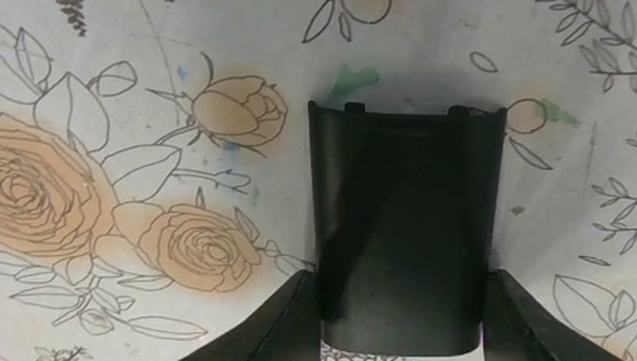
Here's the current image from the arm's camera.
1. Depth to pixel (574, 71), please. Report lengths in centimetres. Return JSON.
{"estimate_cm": 11.5}
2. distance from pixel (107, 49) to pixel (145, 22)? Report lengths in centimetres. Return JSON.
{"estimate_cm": 1.1}
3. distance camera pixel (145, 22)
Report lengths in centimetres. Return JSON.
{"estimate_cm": 12.4}
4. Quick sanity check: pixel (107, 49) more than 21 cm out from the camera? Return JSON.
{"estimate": false}
